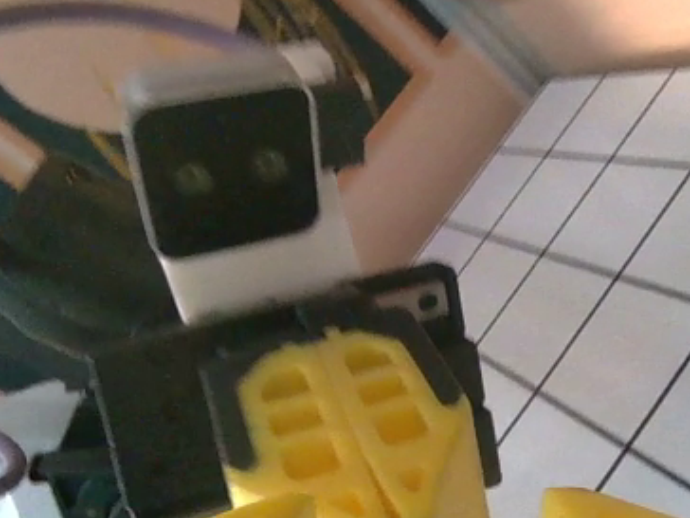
<question>Where along the depth axis is the spot at column 65, row 202, counting from the camera? Use a full sentence.</question>
<answer>The distance between the camera and the spot at column 65, row 202 comes out to 0.266 m.</answer>
<question>From the spot at column 213, row 6, how far is the spot at column 656, row 190? Use a full sentence.</question>
<answer>Measured point to point, the spot at column 213, row 6 and the spot at column 656, row 190 are 0.471 m apart.</answer>
<question>Would you say the spot at column 679, row 448 or the spot at column 270, row 333 is farther from the camera? Use a full sentence.</question>
<answer>Between the spot at column 679, row 448 and the spot at column 270, row 333, the greater distance from the camera belongs to the spot at column 679, row 448.</answer>
<question>How far does the camera sit from the spot at column 213, row 6? Use a full sentence.</question>
<answer>Looking through the camera, the spot at column 213, row 6 is about 0.762 m away.</answer>
<question>Estimate how far the spot at column 65, row 202 lies from the spot at column 226, row 202 in the physical scene. Use a full sentence.</question>
<answer>Between the spot at column 226, row 202 and the spot at column 65, row 202, the distance is 0.108 m.</answer>
<question>What's the as-the-crow-flies distance from the spot at column 270, row 333 to the spot at column 679, row 448? Use a full sentence.</question>
<answer>The distance of the spot at column 270, row 333 from the spot at column 679, row 448 is about 0.295 m.</answer>
